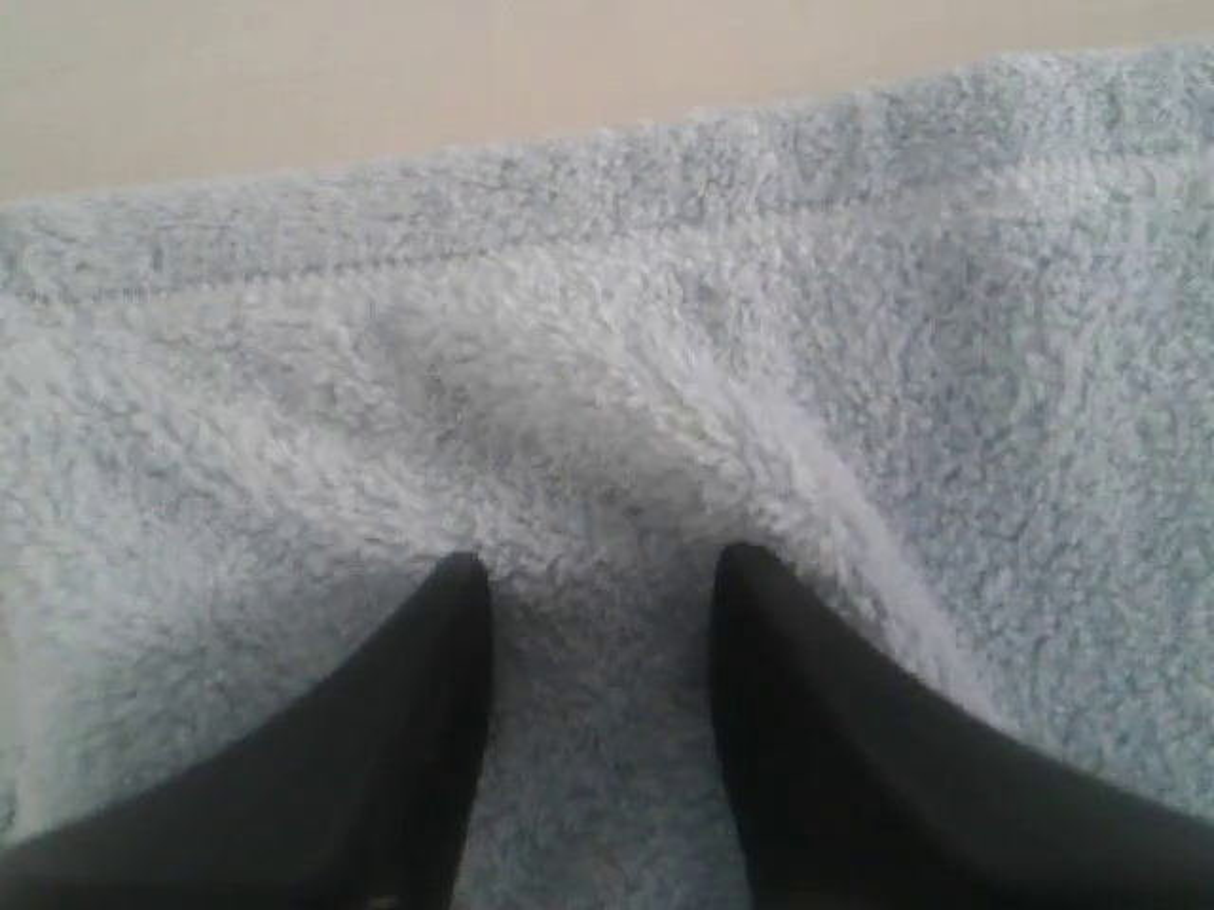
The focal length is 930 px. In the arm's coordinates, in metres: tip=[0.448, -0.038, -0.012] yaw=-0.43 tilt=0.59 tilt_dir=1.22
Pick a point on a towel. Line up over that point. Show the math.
Towel: pixel (882, 336)
Spot straight below the gripper: (616, 661)
Gap right in the picture ≈ 0.037 m
Gap up in the picture ≈ 0.042 m
Picture right, in the arm's axes = (cos(yaw), sin(yaw)) = (cos(-0.43), sin(-0.43)) = (0.909, -0.417)
Picture up, in the arm's axes = (-sin(yaw), cos(yaw)) = (0.417, 0.909)
Move = gap right × picture right + gap up × picture up = 0.037 × (0.909, -0.417) + 0.042 × (0.417, 0.909) = (0.051, 0.023) m
New position = tip + move = (0.448, -0.038) + (0.051, 0.023) = (0.499, -0.015) m
Length of the move = √(0.051² + 0.023²) = 0.056 m
Lined up before moving (within 0.02 m)? 0.056 ≥ 0.02, so no
